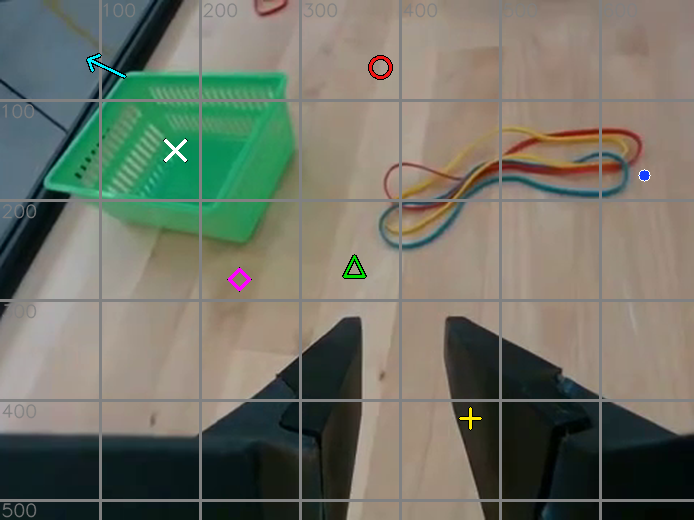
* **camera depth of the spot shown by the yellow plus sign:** 3.4 inches
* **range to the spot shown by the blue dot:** 10.2 inches
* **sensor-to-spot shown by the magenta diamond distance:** 12.1 inches
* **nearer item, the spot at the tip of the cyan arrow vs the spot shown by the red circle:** The spot shown by the red circle
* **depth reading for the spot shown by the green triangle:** 11.3 inches
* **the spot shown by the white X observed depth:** 15.4 inches
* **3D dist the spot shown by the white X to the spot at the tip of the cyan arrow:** 103.2 inches
